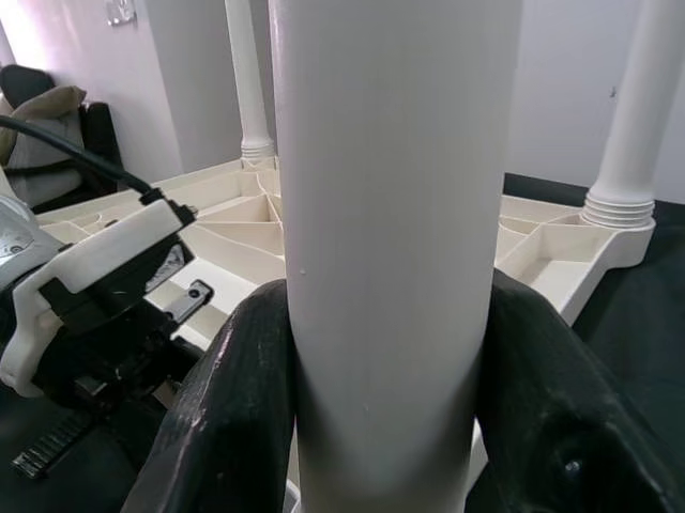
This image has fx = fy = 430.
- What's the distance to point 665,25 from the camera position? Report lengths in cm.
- Approximately 28.7 centimetres.
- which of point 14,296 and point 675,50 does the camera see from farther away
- Probably point 675,50.
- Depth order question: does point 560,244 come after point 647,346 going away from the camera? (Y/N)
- Y.
